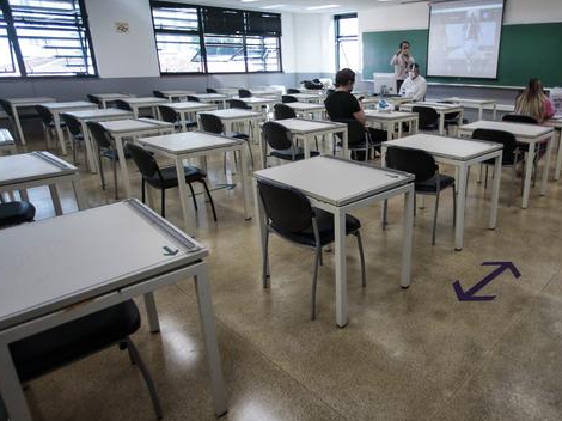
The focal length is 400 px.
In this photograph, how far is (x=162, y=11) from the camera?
9.85m

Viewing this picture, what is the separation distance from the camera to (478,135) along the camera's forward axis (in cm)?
381

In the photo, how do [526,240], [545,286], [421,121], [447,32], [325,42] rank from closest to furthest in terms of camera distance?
[545,286] → [526,240] → [421,121] → [447,32] → [325,42]

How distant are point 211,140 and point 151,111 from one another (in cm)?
631

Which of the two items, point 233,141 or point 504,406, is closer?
point 504,406

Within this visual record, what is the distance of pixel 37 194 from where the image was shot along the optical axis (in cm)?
501

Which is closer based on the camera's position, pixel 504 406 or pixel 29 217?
pixel 504 406

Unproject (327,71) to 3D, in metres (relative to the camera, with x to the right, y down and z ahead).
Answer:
(1.55, -4.59, 13.11)

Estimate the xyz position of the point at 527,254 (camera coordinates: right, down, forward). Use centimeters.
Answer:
(188, 33, 289)

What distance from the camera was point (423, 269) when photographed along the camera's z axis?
275cm

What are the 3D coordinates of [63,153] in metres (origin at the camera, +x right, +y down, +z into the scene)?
(-3.57, -0.94, 7.01)

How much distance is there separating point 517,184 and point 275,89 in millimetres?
6926

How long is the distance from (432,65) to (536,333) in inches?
352

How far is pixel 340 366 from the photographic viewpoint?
74.6 inches

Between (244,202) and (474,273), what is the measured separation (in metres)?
2.22

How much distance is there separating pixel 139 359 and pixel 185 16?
1029 centimetres

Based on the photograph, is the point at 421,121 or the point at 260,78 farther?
the point at 260,78

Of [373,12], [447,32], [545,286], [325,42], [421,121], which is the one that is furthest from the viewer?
[325,42]

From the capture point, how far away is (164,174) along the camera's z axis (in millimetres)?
3700

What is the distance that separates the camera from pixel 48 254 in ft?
5.00

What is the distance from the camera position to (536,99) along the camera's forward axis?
4.52 meters

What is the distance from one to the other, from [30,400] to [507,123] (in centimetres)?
470

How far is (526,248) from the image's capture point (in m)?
2.99
